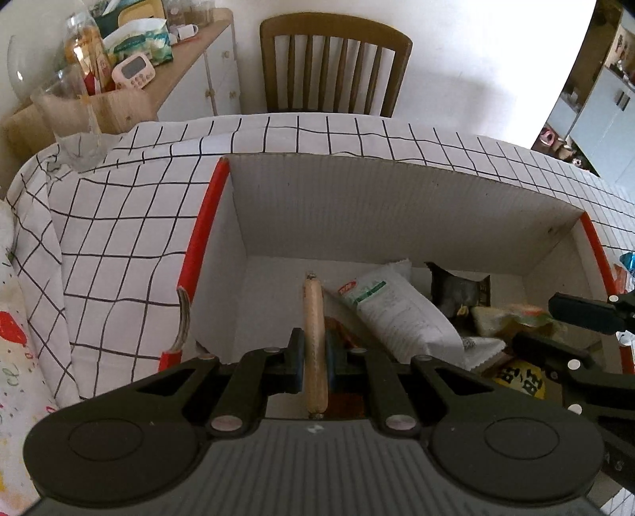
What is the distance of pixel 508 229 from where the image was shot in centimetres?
18.8

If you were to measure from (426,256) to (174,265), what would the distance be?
8.13 inches

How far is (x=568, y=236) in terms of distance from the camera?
17.4 centimetres

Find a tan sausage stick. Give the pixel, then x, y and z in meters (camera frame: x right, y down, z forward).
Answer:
(315, 329), at (0.000, 0.030, 0.136)

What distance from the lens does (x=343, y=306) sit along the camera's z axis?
218 mm

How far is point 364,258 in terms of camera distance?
0.23m

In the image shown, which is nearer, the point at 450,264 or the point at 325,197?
the point at 325,197

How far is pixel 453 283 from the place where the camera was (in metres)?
0.20

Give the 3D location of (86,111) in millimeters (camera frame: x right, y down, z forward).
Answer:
(-298, -201, 263)

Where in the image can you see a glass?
(76,131)

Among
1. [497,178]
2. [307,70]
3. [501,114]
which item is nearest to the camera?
[497,178]

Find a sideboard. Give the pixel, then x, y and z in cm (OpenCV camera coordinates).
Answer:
(191, 59), at (-23.3, -38.9, 42.8)

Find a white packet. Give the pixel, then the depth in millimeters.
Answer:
[397, 313], 162 millimeters

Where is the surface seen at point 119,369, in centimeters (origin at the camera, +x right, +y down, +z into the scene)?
(-15.0, 8.1, 18.3)

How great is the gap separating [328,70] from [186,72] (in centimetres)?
52.2

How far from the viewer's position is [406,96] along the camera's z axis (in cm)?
87.7

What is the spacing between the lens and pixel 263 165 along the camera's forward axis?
16.2 centimetres

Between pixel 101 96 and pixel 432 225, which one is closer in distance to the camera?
pixel 432 225

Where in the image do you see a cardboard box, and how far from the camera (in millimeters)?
(397, 206), 183 millimeters

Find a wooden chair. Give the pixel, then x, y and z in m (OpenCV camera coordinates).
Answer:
(336, 25), at (0.062, -0.676, 0.637)

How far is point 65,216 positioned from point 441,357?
0.37m

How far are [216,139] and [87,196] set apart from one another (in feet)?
0.54

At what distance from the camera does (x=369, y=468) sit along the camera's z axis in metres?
0.04
